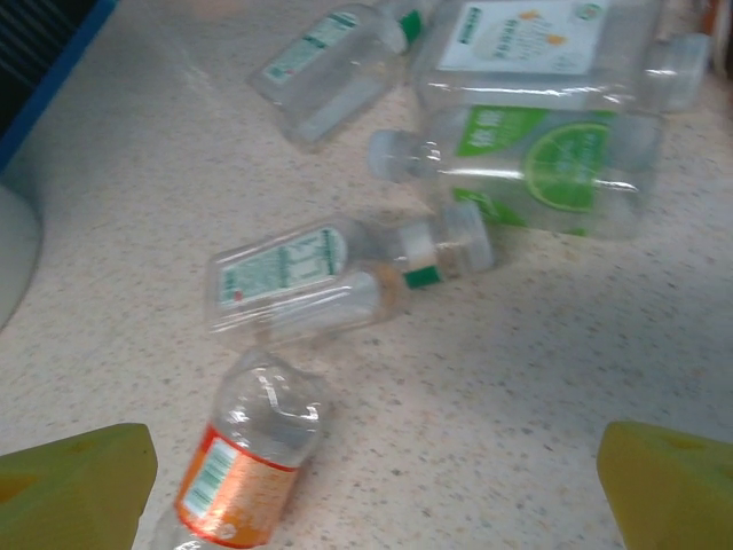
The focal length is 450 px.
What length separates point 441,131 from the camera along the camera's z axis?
255 millimetres

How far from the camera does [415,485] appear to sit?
231 millimetres

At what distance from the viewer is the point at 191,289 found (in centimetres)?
34.1

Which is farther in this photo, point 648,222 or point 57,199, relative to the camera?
point 57,199

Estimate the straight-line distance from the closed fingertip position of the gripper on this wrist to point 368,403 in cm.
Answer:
16.9

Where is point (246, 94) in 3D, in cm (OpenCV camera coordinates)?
(-11.5, -17.5, 42.3)

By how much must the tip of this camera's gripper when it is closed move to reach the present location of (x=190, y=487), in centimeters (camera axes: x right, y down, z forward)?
(-8.4, 6.3, 11.5)

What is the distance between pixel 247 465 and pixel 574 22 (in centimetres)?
29.8

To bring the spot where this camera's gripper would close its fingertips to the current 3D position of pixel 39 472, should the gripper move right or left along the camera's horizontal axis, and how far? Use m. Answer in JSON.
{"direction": "left", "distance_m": 0.053}

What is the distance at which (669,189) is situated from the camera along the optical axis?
0.251 meters

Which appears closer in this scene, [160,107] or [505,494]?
[505,494]

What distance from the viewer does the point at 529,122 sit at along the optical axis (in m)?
0.234

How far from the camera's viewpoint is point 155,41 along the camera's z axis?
1.738ft

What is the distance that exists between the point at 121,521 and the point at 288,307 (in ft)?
0.528

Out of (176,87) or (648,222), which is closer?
(648,222)

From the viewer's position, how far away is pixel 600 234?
0.786ft

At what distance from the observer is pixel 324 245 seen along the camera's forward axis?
24.1 cm

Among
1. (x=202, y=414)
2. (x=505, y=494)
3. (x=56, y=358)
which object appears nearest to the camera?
(x=505, y=494)

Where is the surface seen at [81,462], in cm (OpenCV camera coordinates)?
(-4.7, 3.0, 7.3)

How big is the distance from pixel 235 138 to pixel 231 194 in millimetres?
64

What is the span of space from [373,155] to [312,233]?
2.86 inches

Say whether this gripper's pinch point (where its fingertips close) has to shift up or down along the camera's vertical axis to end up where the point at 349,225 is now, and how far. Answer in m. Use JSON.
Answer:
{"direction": "up", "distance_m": 0.064}

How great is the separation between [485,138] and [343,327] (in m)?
0.134

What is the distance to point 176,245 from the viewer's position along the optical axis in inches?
14.45

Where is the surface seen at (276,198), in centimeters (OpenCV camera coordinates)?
(-7.2, -6.3, 35.1)

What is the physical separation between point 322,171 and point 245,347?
14.6 cm

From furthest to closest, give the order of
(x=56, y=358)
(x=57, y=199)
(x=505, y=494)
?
1. (x=57, y=199)
2. (x=56, y=358)
3. (x=505, y=494)
